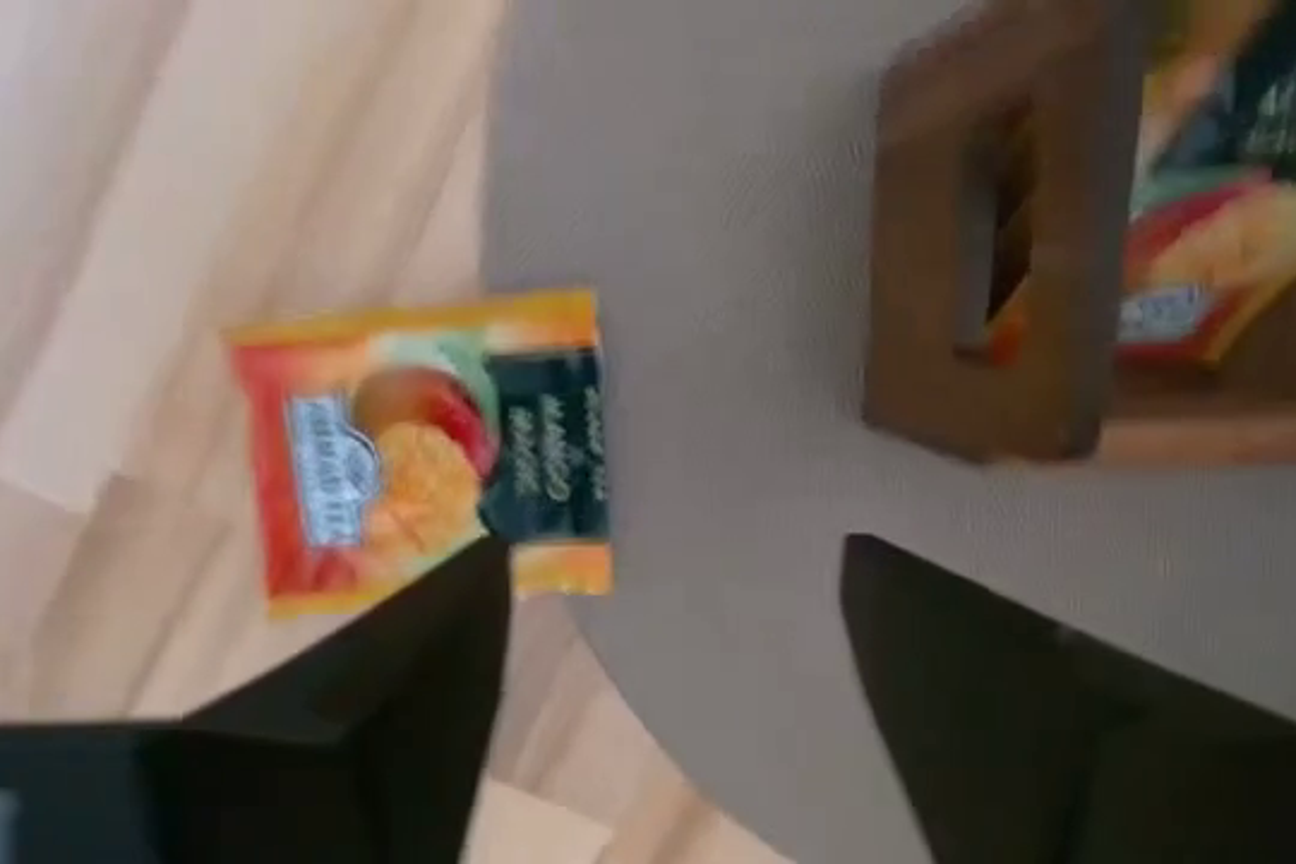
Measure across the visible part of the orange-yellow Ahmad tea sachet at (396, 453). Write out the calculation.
Physical size ≈ 7.4 cm
Edge pixels: (254, 464), (604, 439)
Apparent size = √((604 - 254)² + (464 - 439)²) = 351 px
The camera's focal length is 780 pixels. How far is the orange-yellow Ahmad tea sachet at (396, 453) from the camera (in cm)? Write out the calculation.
Depth = focal length · physical size / apparent size = 780 · 7.4 / 351 = 16.4 cm
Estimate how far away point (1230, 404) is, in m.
0.141
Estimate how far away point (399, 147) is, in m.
0.157
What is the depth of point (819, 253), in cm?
17.2
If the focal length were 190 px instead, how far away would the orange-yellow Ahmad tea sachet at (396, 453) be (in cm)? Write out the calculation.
Depth = focal length · physical size / apparent size = 190 · 7.4 / 351 = 4.0 cm
